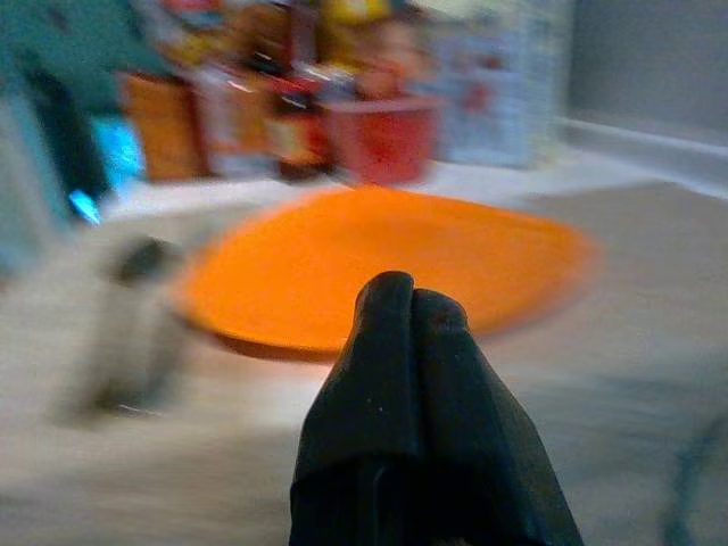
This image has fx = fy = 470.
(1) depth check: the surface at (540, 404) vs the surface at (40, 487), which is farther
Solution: the surface at (540, 404)
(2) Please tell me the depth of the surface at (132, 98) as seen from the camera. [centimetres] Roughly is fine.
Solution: approximately 52 centimetres
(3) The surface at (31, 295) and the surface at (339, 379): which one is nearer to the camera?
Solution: the surface at (339, 379)
